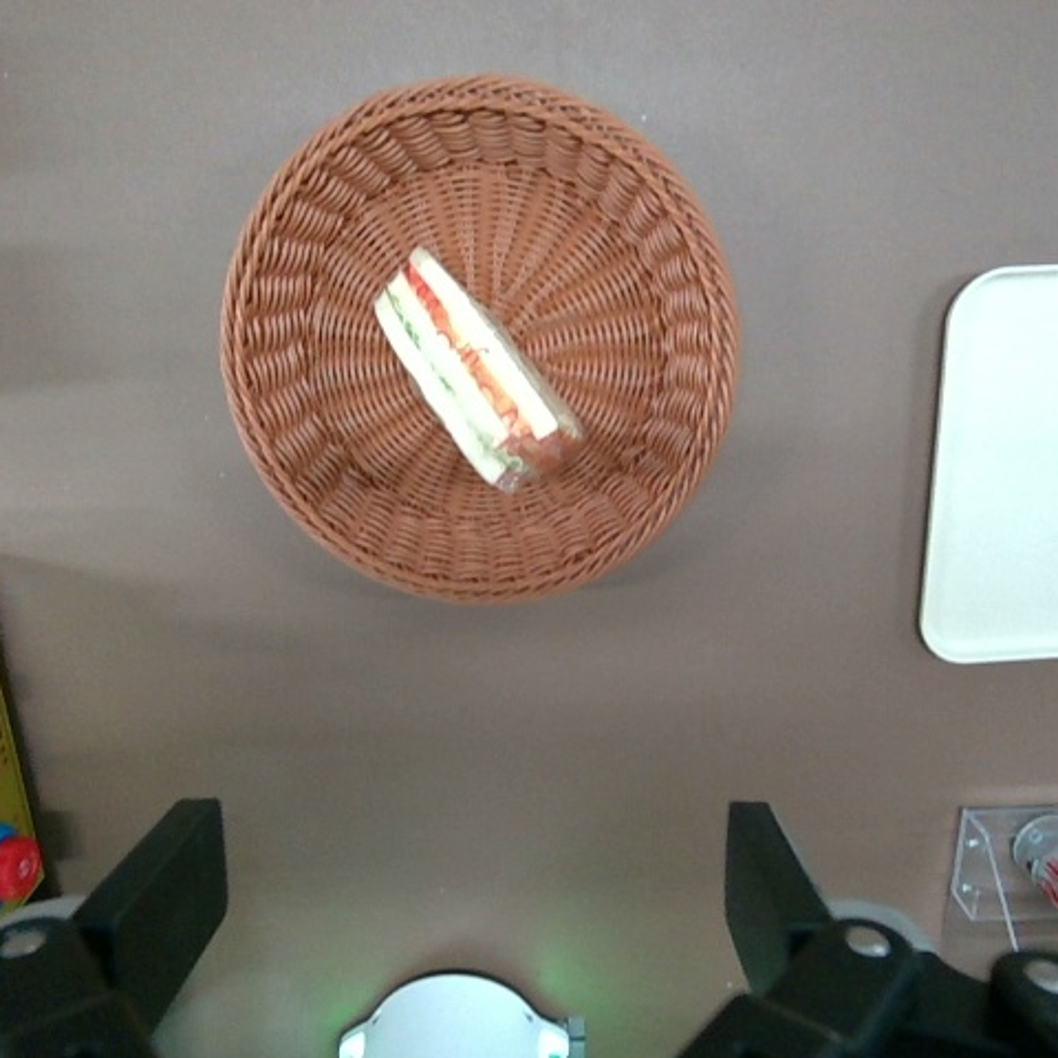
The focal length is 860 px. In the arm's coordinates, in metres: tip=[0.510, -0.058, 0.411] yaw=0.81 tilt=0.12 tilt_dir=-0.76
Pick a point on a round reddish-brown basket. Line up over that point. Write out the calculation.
Round reddish-brown basket: at (556, 214)
Where the gripper would land: (518, 487)
Error right in the picture ≈ 0.023 m
Error up in the picture ≈ 0.139 m
Picture right, in the arm's axes = (cos(yaw), sin(yaw)) = (cos(0.81), sin(0.81)) = (0.689, 0.724)
Picture up, in the arm's axes = (-sin(yaw), cos(yaw)) = (-0.724, 0.689)
Move = error right × picture right + error up × picture up = 0.023 × (0.689, 0.724) + 0.139 × (-0.724, 0.689) = (-0.085, 0.112) m
Goal = tip + move = (0.510, -0.058) + (-0.085, 0.112) = (0.425, 0.054) m
Distance to move = √((-0.085)² + 0.112²) = 0.141 m
Lined up to begin with (within 0.02 m)? 0.141 ≥ 0.02, so no
